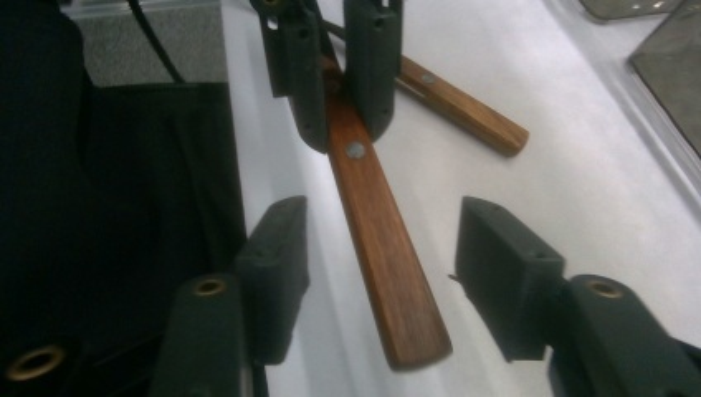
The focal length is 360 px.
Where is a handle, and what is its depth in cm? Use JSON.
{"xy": [384, 255], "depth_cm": 10.0}
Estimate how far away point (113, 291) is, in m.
0.165
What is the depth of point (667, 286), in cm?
16.9
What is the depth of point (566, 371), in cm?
6.3
